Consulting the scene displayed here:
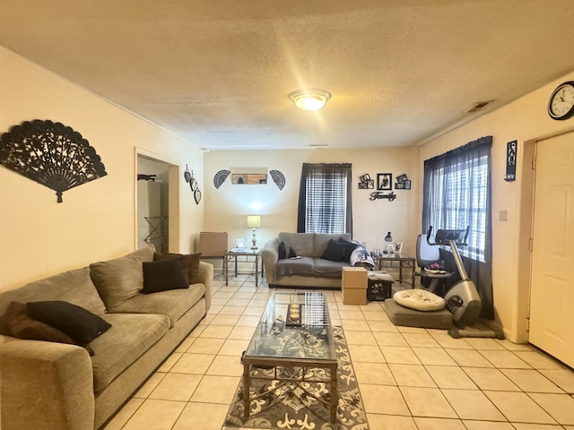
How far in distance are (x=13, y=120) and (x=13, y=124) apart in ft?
0.08

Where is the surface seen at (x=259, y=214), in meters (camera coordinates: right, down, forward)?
(-0.55, -0.01, 5.69)

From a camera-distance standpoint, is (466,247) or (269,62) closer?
(269,62)

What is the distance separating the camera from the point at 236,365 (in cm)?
244

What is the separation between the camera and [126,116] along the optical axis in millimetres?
3273

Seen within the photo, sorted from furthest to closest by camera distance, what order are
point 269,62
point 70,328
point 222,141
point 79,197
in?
point 222,141, point 79,197, point 269,62, point 70,328

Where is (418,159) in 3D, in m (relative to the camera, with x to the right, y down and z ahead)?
(2.47, -1.04, 5.34)

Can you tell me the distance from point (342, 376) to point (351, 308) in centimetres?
160

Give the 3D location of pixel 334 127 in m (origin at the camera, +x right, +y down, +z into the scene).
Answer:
(0.67, -1.23, 4.00)

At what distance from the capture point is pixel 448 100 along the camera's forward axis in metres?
2.91

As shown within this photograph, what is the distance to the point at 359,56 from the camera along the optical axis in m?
2.02

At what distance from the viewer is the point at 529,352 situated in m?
2.71

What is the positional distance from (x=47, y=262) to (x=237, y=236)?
11.7 ft

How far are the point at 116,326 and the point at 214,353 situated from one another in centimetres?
92

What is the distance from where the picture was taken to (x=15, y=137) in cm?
204

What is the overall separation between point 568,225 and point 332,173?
11.6 feet

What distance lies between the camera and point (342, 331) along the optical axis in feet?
10.2

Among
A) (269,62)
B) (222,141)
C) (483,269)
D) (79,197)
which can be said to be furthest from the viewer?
(222,141)

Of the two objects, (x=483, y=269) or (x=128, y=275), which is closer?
(x=128, y=275)

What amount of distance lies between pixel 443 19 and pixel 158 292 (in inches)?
124

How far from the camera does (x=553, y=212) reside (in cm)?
256

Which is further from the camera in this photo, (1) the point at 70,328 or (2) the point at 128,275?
(2) the point at 128,275

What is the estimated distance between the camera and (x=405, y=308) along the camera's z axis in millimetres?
3377
